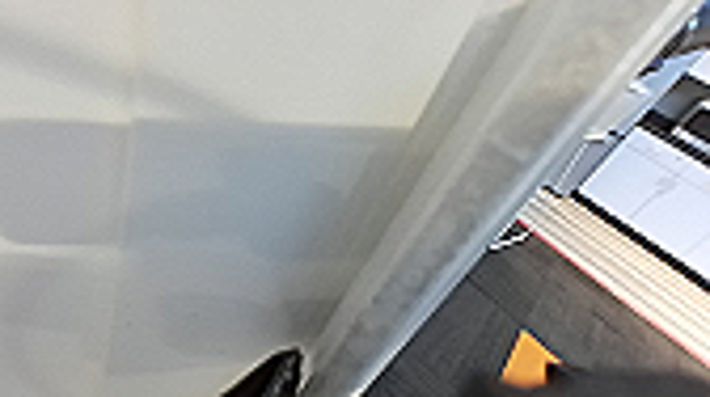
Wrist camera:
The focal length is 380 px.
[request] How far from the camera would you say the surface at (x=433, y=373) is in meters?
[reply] 1.36 m
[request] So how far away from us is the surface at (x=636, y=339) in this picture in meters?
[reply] 2.11 m
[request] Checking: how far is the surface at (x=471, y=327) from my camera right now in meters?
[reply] 1.62 m
